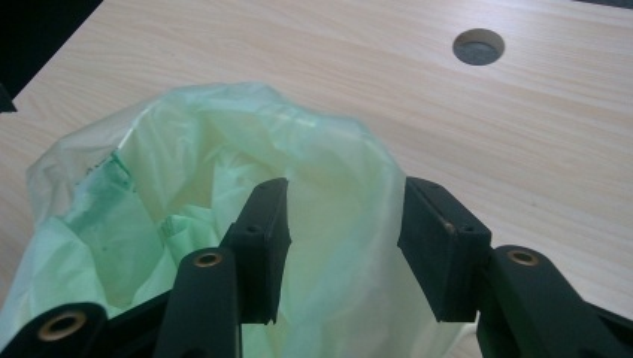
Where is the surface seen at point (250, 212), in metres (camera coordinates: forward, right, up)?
(0.083, -0.017, -0.009)

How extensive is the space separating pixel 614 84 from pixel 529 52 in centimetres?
7.5

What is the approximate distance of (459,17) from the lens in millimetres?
355

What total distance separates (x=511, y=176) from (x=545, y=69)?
12.1cm

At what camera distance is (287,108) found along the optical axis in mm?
170

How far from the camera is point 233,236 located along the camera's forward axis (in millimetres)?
74

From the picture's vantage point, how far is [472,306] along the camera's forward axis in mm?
72

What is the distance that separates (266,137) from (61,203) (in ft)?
0.53

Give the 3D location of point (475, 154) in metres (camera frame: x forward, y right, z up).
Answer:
(0.291, 0.143, 0.023)

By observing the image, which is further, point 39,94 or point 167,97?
point 39,94

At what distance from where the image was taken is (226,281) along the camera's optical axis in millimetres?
62

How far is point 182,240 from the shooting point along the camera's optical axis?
0.680 feet

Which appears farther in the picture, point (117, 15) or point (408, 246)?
point (117, 15)

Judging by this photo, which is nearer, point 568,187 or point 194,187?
point 194,187

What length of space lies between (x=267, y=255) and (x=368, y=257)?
72 millimetres

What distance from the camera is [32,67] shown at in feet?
1.70

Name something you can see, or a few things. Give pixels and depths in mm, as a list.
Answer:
- bag (224, 163): 205 mm

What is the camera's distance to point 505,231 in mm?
261
